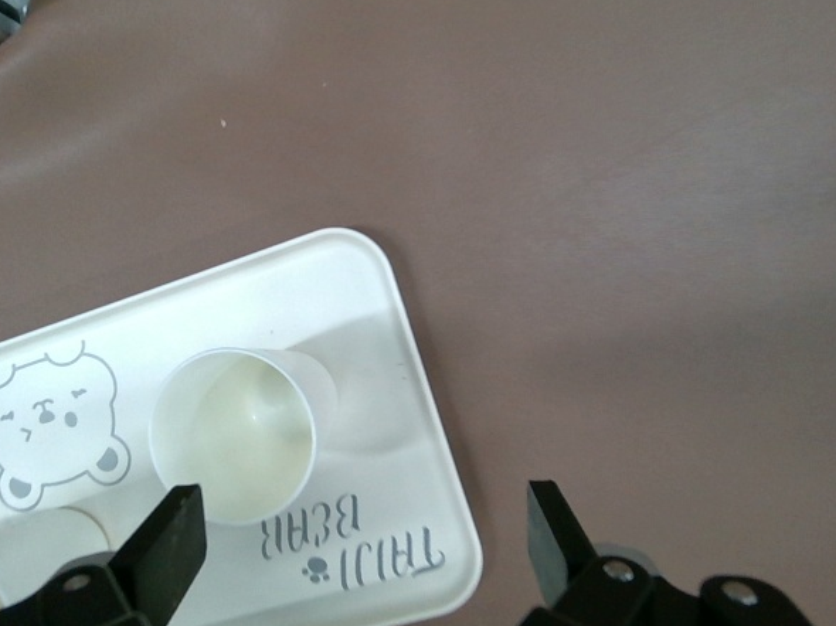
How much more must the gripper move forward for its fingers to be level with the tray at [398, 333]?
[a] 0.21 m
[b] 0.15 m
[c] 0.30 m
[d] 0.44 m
[b]

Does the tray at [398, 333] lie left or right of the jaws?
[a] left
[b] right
[b]

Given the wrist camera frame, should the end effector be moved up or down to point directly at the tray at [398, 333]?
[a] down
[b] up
[b]

